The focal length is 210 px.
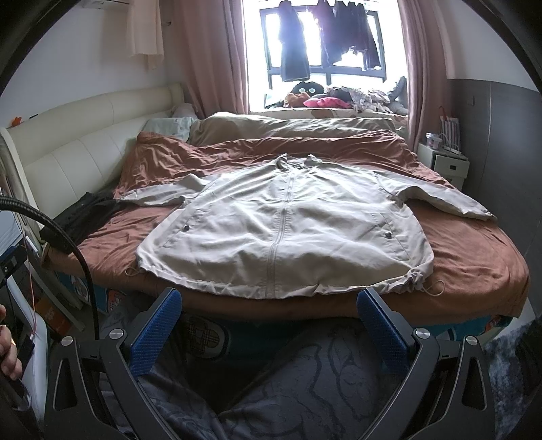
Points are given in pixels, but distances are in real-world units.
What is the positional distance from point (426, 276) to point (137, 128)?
178.0 centimetres

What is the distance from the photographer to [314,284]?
32.1 centimetres

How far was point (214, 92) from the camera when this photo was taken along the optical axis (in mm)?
1679

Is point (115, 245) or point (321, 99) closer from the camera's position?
point (115, 245)

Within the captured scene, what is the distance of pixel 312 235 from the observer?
434mm

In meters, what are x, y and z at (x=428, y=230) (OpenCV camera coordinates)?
(0.382, 0.004, 0.409)

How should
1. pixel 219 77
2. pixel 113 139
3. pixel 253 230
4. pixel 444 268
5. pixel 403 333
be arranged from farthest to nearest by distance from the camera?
1. pixel 219 77
2. pixel 113 139
3. pixel 253 230
4. pixel 444 268
5. pixel 403 333

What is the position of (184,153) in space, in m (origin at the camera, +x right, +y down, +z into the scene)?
(-0.506, -0.449, 1.158)

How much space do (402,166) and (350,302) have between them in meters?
0.858

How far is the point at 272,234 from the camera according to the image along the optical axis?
0.461 metres

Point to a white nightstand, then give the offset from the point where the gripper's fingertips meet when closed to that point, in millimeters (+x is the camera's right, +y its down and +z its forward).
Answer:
[444,162], offset (1319, -533, 1023)

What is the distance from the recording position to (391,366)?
0.216ft

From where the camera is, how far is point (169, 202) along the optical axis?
705 millimetres

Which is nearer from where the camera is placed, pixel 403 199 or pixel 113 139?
pixel 403 199

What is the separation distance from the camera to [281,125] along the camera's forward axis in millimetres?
1245

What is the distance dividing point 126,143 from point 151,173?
1.410 ft

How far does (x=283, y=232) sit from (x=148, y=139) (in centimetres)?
127.3

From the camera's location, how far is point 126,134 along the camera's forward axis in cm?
114.7
